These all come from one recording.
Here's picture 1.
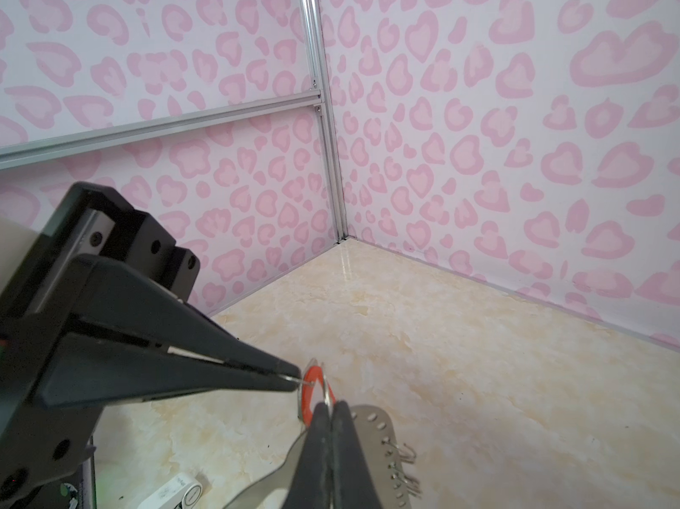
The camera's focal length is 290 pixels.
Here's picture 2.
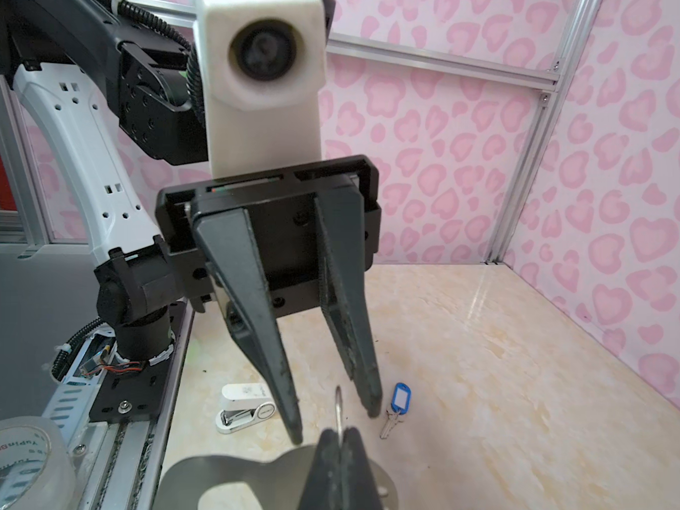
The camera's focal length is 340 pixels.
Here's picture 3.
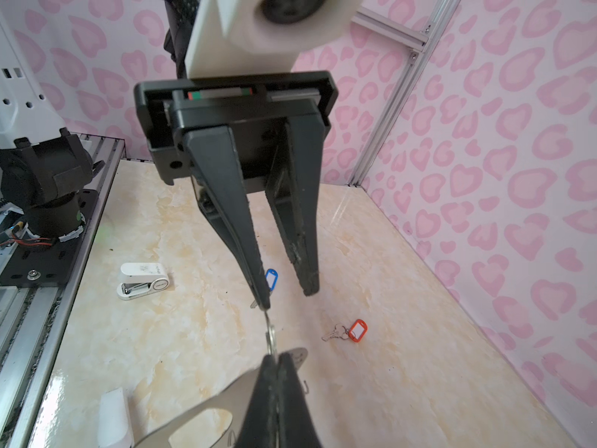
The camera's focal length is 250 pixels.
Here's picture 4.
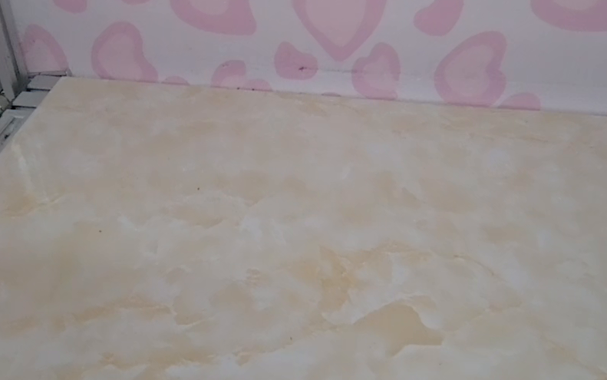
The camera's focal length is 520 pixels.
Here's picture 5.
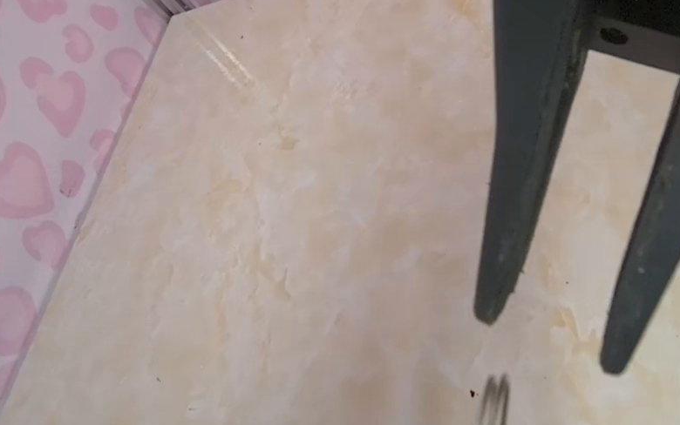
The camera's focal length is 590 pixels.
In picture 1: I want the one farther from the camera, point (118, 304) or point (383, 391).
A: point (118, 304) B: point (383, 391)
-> B
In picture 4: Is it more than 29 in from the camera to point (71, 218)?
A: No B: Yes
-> A
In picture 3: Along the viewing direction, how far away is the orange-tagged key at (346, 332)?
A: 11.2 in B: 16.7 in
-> B
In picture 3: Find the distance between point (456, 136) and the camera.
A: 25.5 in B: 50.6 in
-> A
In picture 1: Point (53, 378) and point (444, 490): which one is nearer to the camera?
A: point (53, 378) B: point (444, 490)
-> A
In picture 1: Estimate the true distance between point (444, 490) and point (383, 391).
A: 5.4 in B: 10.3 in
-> A
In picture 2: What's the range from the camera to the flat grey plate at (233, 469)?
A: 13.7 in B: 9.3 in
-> A
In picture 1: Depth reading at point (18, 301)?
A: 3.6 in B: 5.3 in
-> A
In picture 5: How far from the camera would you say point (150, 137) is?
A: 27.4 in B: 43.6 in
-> A
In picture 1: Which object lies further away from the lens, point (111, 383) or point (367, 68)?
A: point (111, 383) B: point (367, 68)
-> B
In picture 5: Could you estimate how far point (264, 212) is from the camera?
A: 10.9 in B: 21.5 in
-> B
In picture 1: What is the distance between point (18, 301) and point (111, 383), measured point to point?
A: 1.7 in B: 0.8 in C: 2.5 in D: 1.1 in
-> A
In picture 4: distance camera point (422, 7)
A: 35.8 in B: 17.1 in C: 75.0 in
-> B
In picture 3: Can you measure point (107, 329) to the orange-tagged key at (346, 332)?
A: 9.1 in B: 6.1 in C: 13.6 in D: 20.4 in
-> C
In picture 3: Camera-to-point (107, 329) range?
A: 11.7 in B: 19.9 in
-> A
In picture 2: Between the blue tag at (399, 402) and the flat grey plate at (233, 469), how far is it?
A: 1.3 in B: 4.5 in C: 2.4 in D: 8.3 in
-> D
